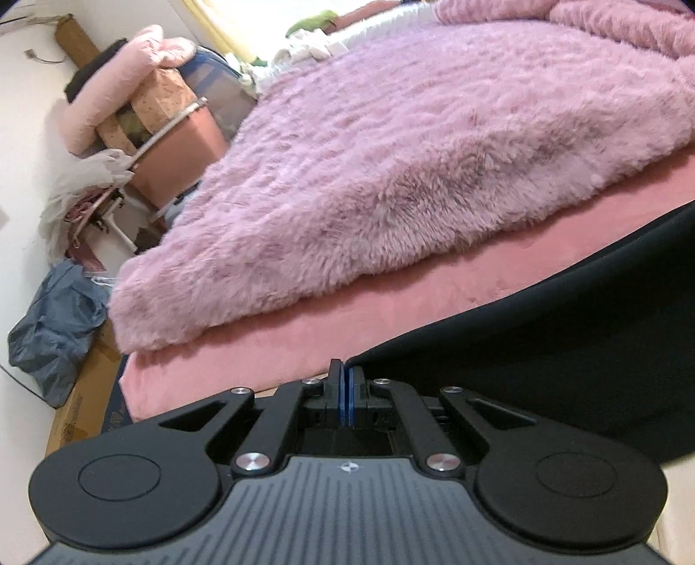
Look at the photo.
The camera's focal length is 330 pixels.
depth of the fluffy pink blanket at [413, 165]: 28.7 cm
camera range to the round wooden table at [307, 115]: not in frame
pink sheet pixel: [391, 304]
